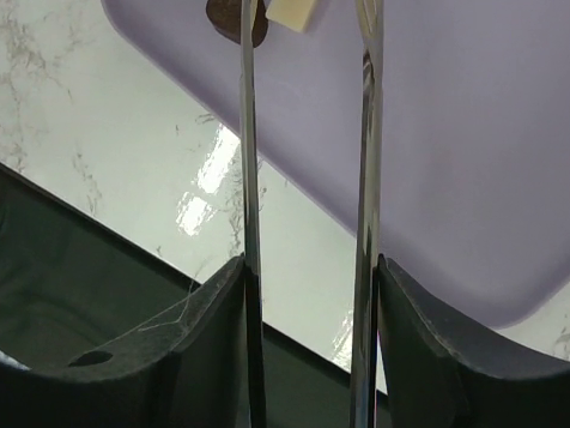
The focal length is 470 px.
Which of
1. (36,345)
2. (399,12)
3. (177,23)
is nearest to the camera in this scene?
(399,12)

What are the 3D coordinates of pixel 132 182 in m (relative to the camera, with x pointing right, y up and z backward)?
(-0.094, 0.019, -0.297)

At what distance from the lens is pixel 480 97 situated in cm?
24.1

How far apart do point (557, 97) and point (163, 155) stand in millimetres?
224

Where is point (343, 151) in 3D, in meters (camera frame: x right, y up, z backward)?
(0.033, 0.035, -0.263)

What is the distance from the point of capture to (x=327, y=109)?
0.259 meters

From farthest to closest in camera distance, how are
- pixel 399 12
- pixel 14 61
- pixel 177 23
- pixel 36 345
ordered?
1. pixel 36 345
2. pixel 14 61
3. pixel 177 23
4. pixel 399 12

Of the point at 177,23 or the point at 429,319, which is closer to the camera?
the point at 429,319

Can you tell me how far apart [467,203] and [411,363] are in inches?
7.18

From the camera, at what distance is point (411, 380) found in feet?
0.309

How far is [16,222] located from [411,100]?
10.31 inches

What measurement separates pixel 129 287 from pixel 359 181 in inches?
6.43

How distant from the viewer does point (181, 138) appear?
284 millimetres

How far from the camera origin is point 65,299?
12.63 inches

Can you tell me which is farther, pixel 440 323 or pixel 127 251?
pixel 127 251

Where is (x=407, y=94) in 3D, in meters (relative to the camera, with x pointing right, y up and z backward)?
(0.067, 0.065, -0.249)

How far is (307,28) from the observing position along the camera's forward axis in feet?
0.825

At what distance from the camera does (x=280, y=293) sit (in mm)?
294

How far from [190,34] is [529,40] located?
0.600ft

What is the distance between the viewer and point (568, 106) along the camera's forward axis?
0.233 meters

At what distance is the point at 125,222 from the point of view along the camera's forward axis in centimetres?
30.4

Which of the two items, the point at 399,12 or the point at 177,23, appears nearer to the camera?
the point at 399,12

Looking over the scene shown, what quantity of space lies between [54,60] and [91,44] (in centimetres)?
2.7
